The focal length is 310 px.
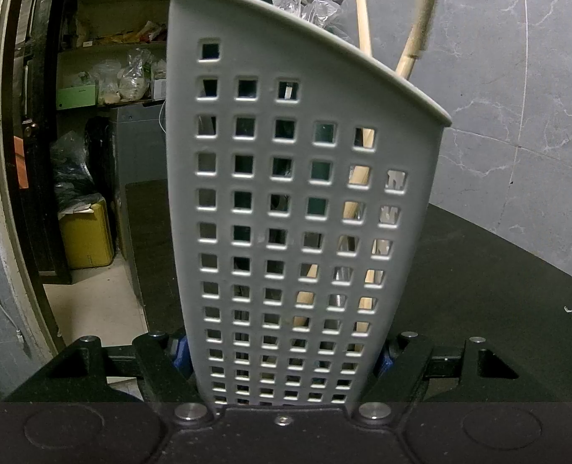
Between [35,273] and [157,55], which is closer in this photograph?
[35,273]

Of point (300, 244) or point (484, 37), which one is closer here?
point (300, 244)

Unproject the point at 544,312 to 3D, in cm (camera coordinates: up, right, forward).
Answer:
(-7.6, 25.7, 22.3)

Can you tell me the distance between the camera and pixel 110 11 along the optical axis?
131.5 centimetres

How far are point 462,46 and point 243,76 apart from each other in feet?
1.768

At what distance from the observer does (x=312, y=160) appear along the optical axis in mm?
74

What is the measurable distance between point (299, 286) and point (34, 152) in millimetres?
1548

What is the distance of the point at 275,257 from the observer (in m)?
0.085

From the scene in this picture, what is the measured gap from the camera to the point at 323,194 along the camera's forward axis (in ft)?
0.254

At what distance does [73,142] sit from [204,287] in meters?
1.768

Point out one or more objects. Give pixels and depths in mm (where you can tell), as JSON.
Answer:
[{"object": "holder", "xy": [301, 191], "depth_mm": 77}, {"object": "blurred stick", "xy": [422, 11]}, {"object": "black counter", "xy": [510, 291], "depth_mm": 259}]

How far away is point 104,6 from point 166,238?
1.938 m

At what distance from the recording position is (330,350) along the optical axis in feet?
0.322

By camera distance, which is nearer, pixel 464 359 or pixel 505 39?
pixel 464 359

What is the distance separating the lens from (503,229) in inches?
16.18

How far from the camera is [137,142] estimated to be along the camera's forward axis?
3.236ft

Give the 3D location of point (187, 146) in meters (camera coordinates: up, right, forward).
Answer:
(0.021, -0.024, 0.073)

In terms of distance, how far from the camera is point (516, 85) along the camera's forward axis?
0.343m
